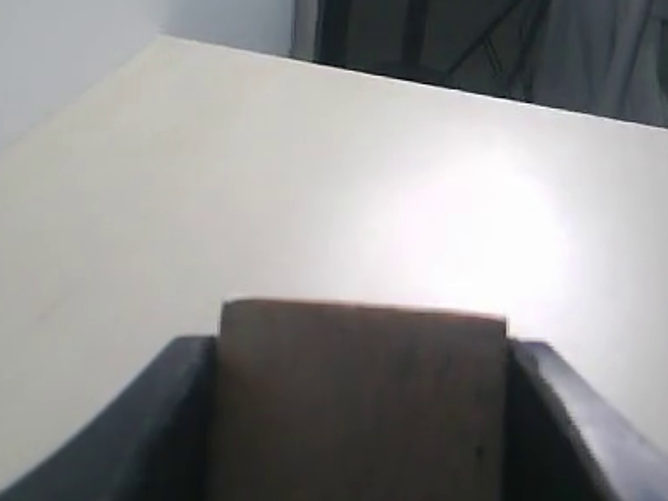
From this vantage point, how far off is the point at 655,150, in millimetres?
828 mm.
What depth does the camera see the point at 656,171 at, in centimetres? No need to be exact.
79 cm.
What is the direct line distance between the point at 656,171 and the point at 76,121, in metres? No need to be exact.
0.53 m.
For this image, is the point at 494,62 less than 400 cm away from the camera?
Yep.
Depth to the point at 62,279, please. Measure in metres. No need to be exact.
0.57 m.
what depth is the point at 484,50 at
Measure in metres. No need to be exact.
2.85 m.
